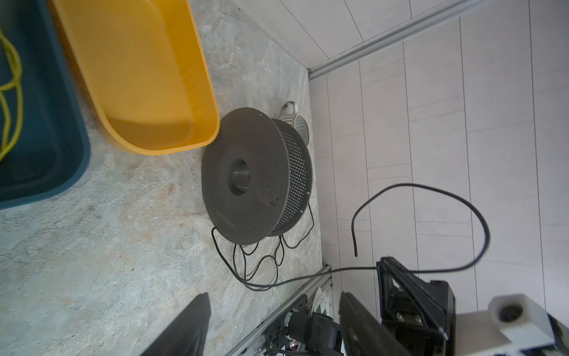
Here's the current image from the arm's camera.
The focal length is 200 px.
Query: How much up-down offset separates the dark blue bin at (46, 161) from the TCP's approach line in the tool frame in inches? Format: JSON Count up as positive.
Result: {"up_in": 0.6}
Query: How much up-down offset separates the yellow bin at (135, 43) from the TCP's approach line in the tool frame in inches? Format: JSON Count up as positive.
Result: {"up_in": 5.4}
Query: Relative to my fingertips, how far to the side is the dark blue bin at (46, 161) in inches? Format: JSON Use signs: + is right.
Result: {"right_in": -9.9}
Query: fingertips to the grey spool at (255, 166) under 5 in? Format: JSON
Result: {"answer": false}
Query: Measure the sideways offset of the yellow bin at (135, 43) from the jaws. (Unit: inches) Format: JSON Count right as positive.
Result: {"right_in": -8.0}
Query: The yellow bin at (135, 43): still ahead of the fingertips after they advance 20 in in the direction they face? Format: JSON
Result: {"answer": false}
